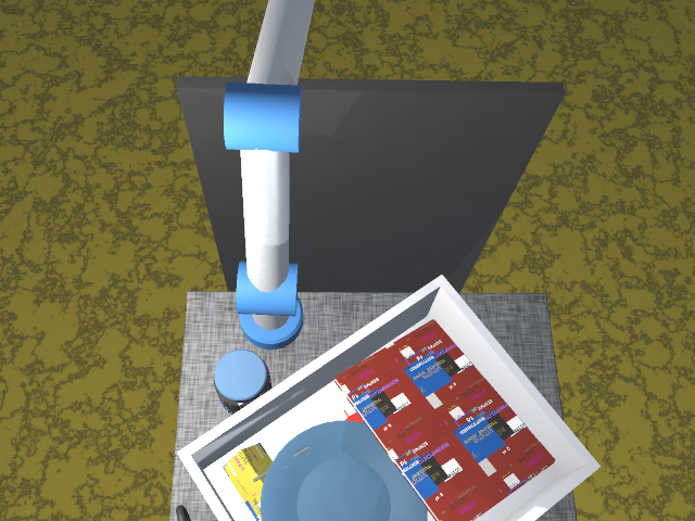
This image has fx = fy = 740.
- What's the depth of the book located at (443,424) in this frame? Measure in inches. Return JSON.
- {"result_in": 35.6}
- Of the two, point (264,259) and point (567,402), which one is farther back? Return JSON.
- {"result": "point (567,402)"}
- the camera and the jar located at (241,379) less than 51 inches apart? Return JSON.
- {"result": true}
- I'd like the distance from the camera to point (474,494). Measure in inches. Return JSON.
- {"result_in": 33.6}
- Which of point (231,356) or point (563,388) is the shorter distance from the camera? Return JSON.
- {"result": "point (231,356)"}
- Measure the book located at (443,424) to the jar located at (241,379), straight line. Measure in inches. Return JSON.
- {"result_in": 10.1}
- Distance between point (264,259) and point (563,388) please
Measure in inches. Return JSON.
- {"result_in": 50.0}
